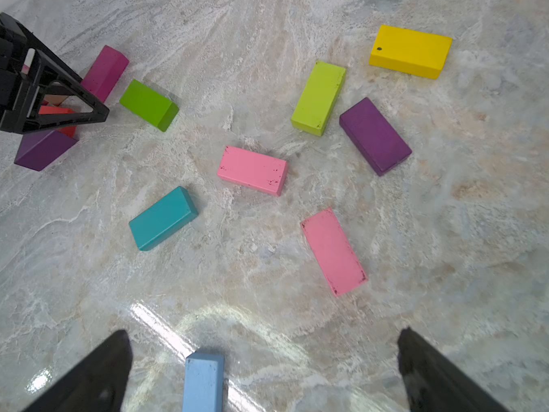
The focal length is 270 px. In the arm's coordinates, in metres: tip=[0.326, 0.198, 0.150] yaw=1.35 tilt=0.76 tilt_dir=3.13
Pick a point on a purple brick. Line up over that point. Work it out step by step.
Purple brick: at (374, 140)
Where the gripper would land: (302, 301)
Gap right in the image ~ 0.065 m
Gap up in the image ~ 0.122 m
Image right, in the arm's axes = (cos(yaw), sin(yaw)) = (cos(1.35), sin(1.35)) = (0.219, 0.976)
Image up, in the arm's axes = (-sin(yaw), cos(yaw)) = (-0.976, 0.219)
Move = gap right * image right + gap up * image up = 0.065 * (0.219, 0.976) + 0.122 * (-0.976, 0.219) = (-0.105, 0.090) m
New position = tip + move = (0.326, 0.198) + (-0.105, 0.090) = (0.221, 0.288) m
Length of the move = sqrt((-0.105)**2 + 0.090**2) = 0.138 m
Lined up to begin with (within 0.02 m)? 0.138 >= 0.02, so no
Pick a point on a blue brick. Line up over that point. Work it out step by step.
Blue brick: at (203, 392)
Where the gripper would land: (302, 301)
Gap right in the image ~ -0.077 m
Gap up in the image ~ -0.062 m
Image right, in the arm's axes = (cos(yaw), sin(yaw)) = (cos(1.35), sin(1.35)) = (0.219, 0.976)
Image up, in the arm's axes = (-sin(yaw), cos(yaw)) = (-0.976, 0.219)
Move = gap right * image right + gap up * image up = -0.077 * (0.219, 0.976) + (-0.062) * (-0.976, 0.219) = (0.044, -0.089) m
New position = tip + move = (0.326, 0.198) + (0.044, -0.089) = (0.370, 0.109) m
Length of the move = sqrt(0.044**2 + (-0.089)**2) = 0.099 m
Lined up to begin with (within 0.02 m)? 0.099 >= 0.02, so no
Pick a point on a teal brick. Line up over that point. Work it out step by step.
Teal brick: at (162, 219)
Where the gripper would land: (302, 301)
Gap right in the image ~ -0.127 m
Gap up in the image ~ 0.066 m
Image right, in the arm's axes = (cos(yaw), sin(yaw)) = (cos(1.35), sin(1.35)) = (0.219, 0.976)
Image up, in the arm's axes = (-sin(yaw), cos(yaw)) = (-0.976, 0.219)
Move = gap right * image right + gap up * image up = -0.127 * (0.219, 0.976) + 0.066 * (-0.976, 0.219) = (-0.092, -0.109) m
New position = tip + move = (0.326, 0.198) + (-0.092, -0.109) = (0.234, 0.089) m
Length of the move = sqrt((-0.092)**2 + (-0.109)**2) = 0.143 m
Lined up to begin with (within 0.02 m)? 0.143 >= 0.02, so no
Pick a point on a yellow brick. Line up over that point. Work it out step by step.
Yellow brick: at (410, 50)
Where the gripper would land: (302, 301)
Gap right in the image ~ 0.102 m
Gap up in the image ~ 0.198 m
Image right, in the arm's axes = (cos(yaw), sin(yaw)) = (cos(1.35), sin(1.35)) = (0.219, 0.976)
Image up, in the arm's axes = (-sin(yaw), cos(yaw)) = (-0.976, 0.219)
Move = gap right * image right + gap up * image up = 0.102 * (0.219, 0.976) + 0.198 * (-0.976, 0.219) = (-0.171, 0.143) m
New position = tip + move = (0.326, 0.198) + (-0.171, 0.143) = (0.155, 0.341) m
Length of the move = sqrt((-0.171)**2 + 0.143**2) = 0.223 m
Lined up to begin with (within 0.02 m)? 0.223 >= 0.02, so no
